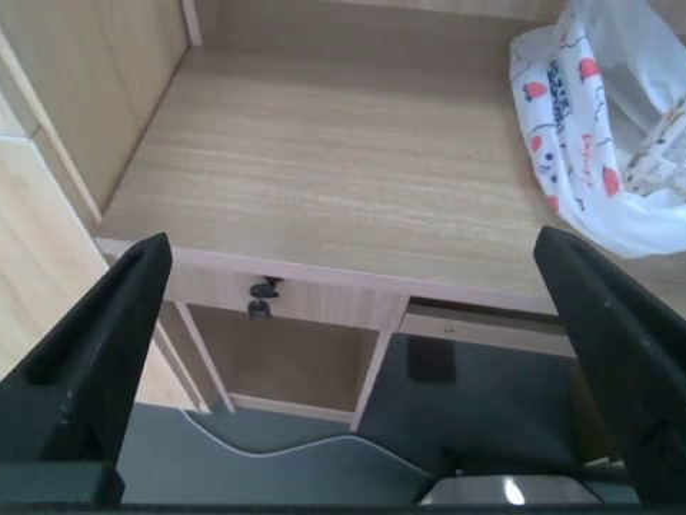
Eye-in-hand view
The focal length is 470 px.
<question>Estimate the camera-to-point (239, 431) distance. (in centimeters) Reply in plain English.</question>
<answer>About 100.5 cm from the camera.</answer>
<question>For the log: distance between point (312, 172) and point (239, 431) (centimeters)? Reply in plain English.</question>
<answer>72.3 cm or so.</answer>
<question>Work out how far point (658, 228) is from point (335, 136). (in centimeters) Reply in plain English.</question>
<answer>Estimated: 32.0 cm.</answer>
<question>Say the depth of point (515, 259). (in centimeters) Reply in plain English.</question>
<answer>Point (515, 259) sits about 46.2 cm away.</answer>
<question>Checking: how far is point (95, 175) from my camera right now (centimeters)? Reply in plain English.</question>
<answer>Looks like 42.1 cm.</answer>
